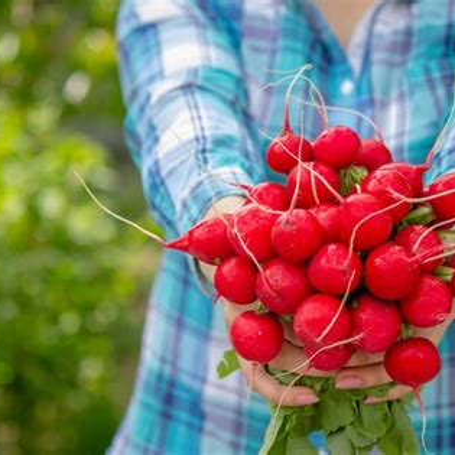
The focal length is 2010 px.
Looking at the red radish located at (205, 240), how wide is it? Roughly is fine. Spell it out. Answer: Twenty-seven millimetres
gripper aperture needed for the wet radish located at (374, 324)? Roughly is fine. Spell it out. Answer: Thirty-four millimetres
